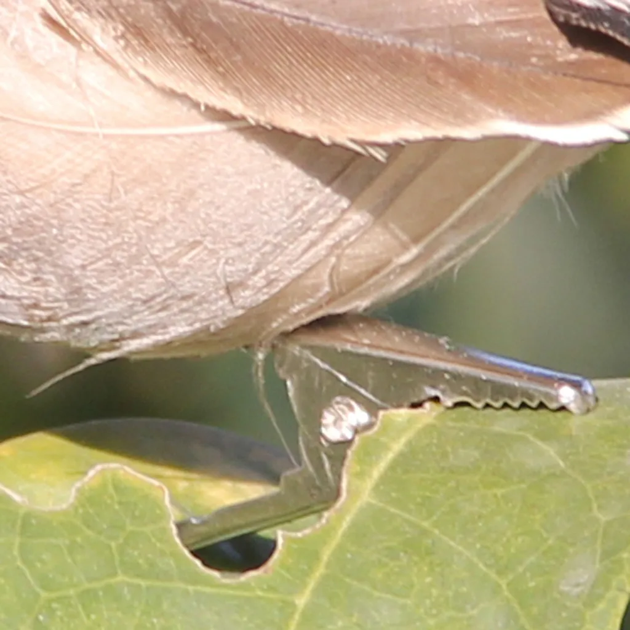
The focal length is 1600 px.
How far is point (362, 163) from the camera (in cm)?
12.0
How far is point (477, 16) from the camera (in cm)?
10.9
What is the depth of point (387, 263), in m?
0.13
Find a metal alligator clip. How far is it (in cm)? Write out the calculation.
Location: (368, 387)
Edge pixels: (179, 526), (588, 381)
Span in the image = √((588 - 179)² + (526 - 381)²) = 434 px
Actual span ≈ 3.7 cm
Distance from the camera = focal length · actual span / span in the image = 1600 · 3.7 / 434 = 13.6 cm
